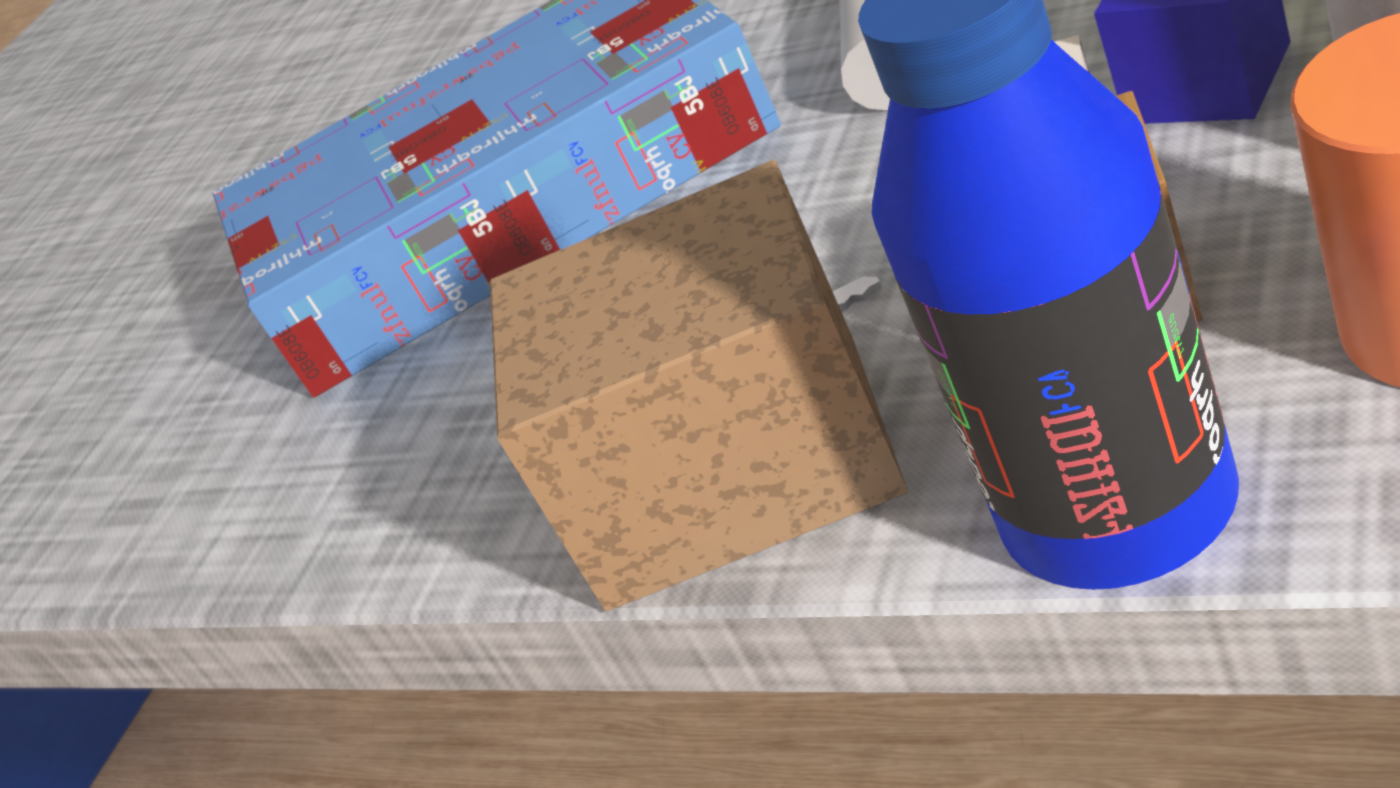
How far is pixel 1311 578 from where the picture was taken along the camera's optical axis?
0.318 metres

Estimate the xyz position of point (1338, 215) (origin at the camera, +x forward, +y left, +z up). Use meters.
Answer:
(0.325, -0.123, 0.034)

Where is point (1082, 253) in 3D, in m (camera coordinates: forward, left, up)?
(0.286, -0.065, 0.024)

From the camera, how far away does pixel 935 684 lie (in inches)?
14.45

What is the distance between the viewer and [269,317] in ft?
1.618

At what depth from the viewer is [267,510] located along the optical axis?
0.475 metres

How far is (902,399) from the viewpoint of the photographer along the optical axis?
403 mm

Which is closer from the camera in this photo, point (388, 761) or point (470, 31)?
point (470, 31)

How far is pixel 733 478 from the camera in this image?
0.368 metres

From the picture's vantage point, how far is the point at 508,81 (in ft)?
1.754

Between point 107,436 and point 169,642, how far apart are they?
111mm

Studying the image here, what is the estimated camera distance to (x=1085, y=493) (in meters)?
0.318

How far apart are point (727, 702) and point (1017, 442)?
1124mm

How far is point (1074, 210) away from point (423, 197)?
0.850 feet

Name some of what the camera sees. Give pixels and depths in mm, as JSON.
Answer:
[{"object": "cube", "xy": [1193, 55], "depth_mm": 428}, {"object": "box", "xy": [484, 172], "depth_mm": 496}]

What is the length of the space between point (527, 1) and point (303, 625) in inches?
13.15

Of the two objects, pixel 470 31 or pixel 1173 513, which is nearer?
pixel 1173 513

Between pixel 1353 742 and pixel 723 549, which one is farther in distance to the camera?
pixel 1353 742
